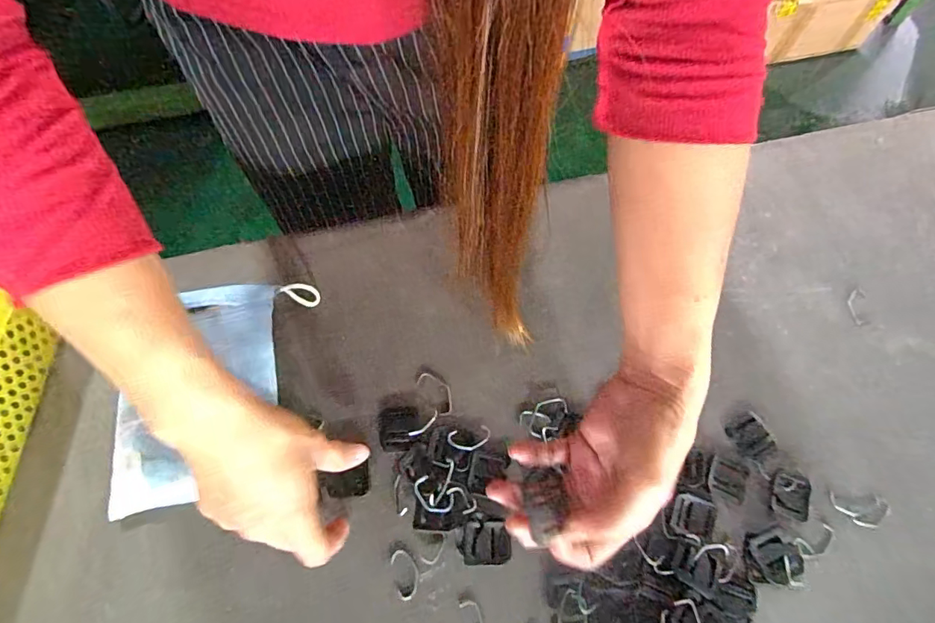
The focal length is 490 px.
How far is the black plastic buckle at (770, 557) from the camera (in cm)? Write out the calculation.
Edges: (744, 560), (805, 560)
True size: about 4.4 cm
Size in pixels = 805 - 744 = 61 px
Distance from the camera = focal length * true size / size in pixels = 490 * 4.4 / 61 = 35.3 cm
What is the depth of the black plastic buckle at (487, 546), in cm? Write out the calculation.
Edges: (455, 543), (511, 543)
True size: about 4.0 cm
Size in pixels = 511 - 455 = 56 px
Distance from the camera = focal length * true size / size in pixels = 490 * 4.0 / 56 = 35.0 cm
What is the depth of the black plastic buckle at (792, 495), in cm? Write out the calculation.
Edges: (793, 471), (793, 520)
True size: about 3.8 cm
Size in pixels = 520 - 471 = 49 px
Distance from the camera = focal length * true size / size in pixels = 490 * 3.8 / 49 = 38.0 cm
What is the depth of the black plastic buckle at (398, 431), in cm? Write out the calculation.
Edges: (398, 404), (398, 451)
True size: about 3.7 cm
Size in pixels = 451 - 404 = 47 px
Distance from the camera = focal length * true size / size in pixels = 490 * 3.7 / 47 = 38.6 cm
